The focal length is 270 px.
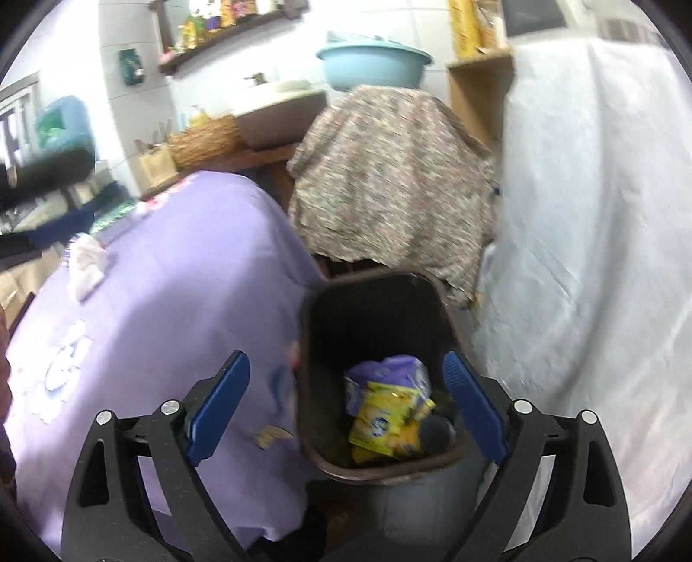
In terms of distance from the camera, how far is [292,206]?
75.4 centimetres

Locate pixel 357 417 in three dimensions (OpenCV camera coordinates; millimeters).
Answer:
(20, 248, 434)

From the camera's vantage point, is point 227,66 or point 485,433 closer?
point 485,433

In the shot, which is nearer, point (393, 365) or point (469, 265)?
point (393, 365)

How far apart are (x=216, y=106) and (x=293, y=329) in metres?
1.201

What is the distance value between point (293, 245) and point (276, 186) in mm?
445

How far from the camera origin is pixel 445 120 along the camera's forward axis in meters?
0.555

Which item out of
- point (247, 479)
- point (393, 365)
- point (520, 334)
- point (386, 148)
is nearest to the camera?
point (247, 479)

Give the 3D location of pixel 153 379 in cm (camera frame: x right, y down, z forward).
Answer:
(-12.4, 6.4, 12.8)

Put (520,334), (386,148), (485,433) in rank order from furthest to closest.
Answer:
(386,148)
(520,334)
(485,433)

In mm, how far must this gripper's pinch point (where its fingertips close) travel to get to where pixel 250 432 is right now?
113

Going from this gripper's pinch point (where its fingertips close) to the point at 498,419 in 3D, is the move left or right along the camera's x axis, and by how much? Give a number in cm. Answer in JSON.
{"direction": "right", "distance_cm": 4.4}

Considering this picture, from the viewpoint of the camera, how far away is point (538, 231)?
0.315 meters

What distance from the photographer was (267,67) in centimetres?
82.0

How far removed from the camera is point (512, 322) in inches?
16.22

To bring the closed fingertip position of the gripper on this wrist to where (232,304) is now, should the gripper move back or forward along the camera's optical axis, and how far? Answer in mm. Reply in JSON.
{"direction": "forward", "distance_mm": 53}

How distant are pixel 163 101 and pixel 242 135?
0.788 meters

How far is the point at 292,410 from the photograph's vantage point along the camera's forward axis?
251 millimetres

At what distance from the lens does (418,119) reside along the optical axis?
1.812 feet

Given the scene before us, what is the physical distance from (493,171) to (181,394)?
908mm

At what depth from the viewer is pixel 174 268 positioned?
8.64 inches

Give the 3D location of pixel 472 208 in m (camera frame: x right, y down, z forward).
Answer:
(0.354, -0.200, 0.672)

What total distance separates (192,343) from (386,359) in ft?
1.292

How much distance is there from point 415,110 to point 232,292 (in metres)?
0.606

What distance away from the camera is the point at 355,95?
538mm

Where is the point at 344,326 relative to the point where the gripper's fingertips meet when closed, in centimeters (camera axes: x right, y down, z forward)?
(-0.5, 4.4, 32.8)
